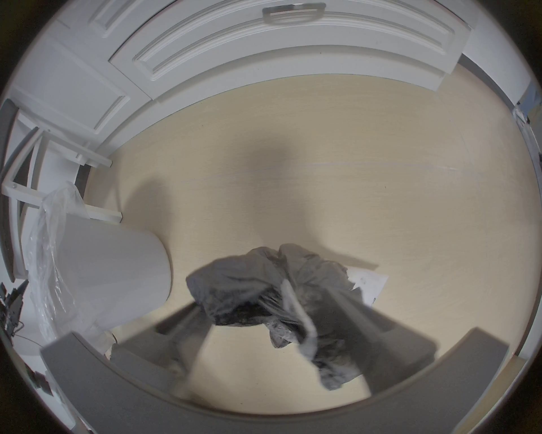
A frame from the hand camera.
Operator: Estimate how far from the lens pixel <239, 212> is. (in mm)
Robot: About 243 mm from the camera.
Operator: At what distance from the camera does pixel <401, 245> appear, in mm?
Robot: Close to 175 mm.
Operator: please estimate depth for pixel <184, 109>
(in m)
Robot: Roughly 0.339 m.
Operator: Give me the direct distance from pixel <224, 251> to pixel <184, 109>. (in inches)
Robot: I get 17.2 in.
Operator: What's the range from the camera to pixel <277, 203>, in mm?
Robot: Estimated at 230 mm.
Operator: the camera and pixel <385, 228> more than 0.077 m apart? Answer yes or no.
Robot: yes
